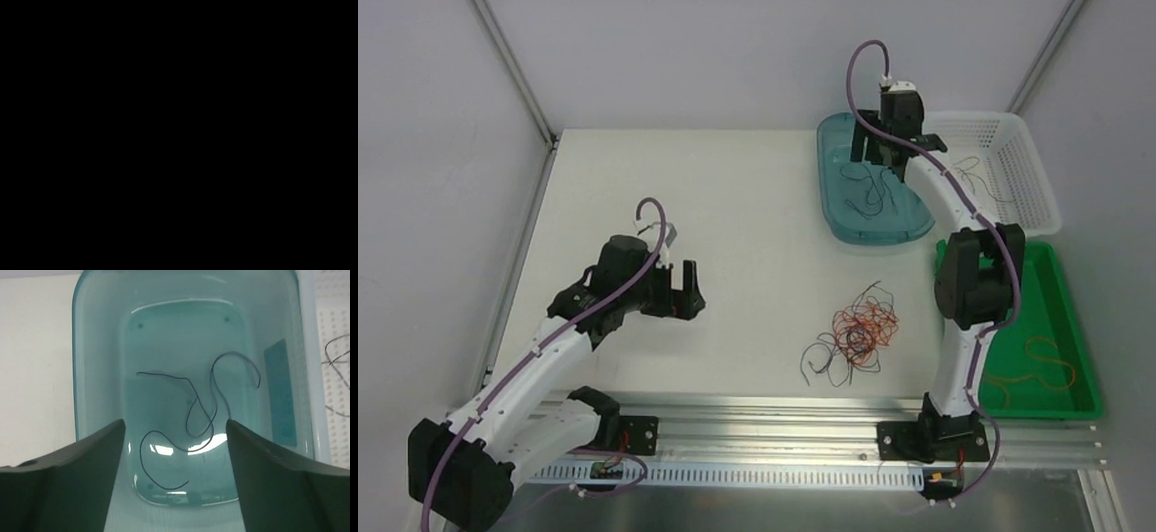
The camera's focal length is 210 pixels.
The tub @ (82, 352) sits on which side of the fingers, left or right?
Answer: Left
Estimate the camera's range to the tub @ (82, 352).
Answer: Roughly 9.6 inches
